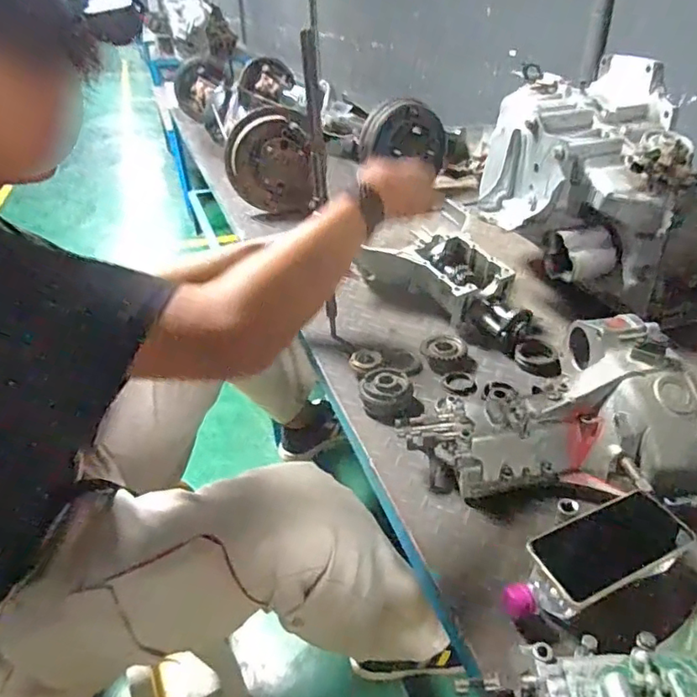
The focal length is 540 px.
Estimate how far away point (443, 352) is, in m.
0.889
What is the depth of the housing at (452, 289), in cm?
102.6
